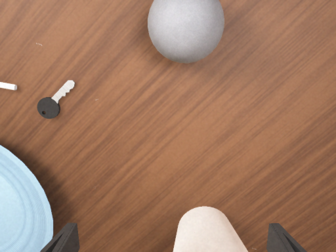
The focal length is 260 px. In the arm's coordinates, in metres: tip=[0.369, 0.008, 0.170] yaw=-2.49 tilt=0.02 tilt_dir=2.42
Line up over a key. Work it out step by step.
Key: at (54, 102)
Spot straight below the gripper: (171, 149)
Error right in the image ≈ -0.119 m
Error up in the image ≈ 0.054 m
Image right, in the arm's axes = (cos(yaw), sin(yaw)) = (cos(-2.49), sin(-2.49)) = (-0.795, -0.606)
Image up, in the arm's axes = (-sin(yaw), cos(yaw)) = (0.606, -0.795)
Move = error right × image right + error up × image up = -0.119 × (-0.795, -0.606) + 0.054 × (0.606, -0.795) = (0.127, 0.029) m
Target = tip + move = (0.369, 0.008) + (0.127, 0.029) = (0.496, 0.037) m
Length of the move = √(0.127² + 0.029²) = 0.130 m
Lined up already (within 0.02 m)? 0.130 ≥ 0.02, so no
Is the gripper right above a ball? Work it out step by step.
Ball: at (186, 28)
Spot straight below the gripper: (171, 149)
Error right in the image ≈ 0.011 m
Error up in the image ≈ 0.117 m
Image right, in the arm's axes = (cos(yaw), sin(yaw)) = (cos(-2.49), sin(-2.49)) = (-0.795, -0.606)
Image up, in the arm's axes = (-sin(yaw), cos(yaw)) = (0.606, -0.795)
Move = error right × image right + error up × image up = 0.011 × (-0.795, -0.606) + 0.117 × (0.606, -0.795) = (0.062, -0.100) m
Target = tip + move = (0.369, 0.008) + (0.062, -0.100) = (0.431, -0.092) m
Length of the move = √(0.062² + (-0.100)²) = 0.118 m
Lined up (within 0.02 m)? 0.118 ≥ 0.02, so no
